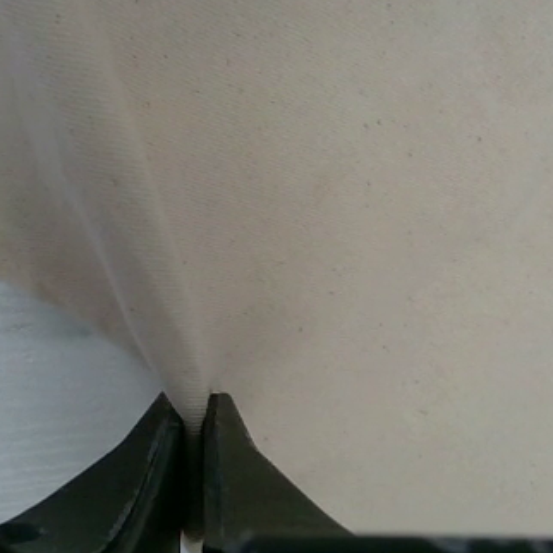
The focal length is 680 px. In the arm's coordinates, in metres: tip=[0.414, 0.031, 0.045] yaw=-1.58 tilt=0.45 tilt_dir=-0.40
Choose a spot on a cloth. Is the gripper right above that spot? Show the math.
Cloth: pixel (404, 179)
Spot straight below the gripper: (188, 356)
Error right in the image ≈ 0.053 m
Error up in the image ≈ 0.042 m
Image right, in the arm's axes = (cos(yaw), sin(yaw)) = (cos(-1.58), sin(-1.58)) = (-0.009, -1.000)
Image up, in the arm's axes = (-sin(yaw), cos(yaw)) = (1.000, -0.009)
Move = error right × image right + error up × image up = 0.053 × (-0.009, -1.000) + 0.042 × (1.000, -0.009) = (0.042, -0.053) m
Target = tip + move = (0.414, 0.031) + (0.042, -0.053) = (0.456, -0.022) m
Length of the move = √(0.042² + (-0.053)²) = 0.068 m
Lined up (within 0.02 m)? 0.068 ≥ 0.02, so no
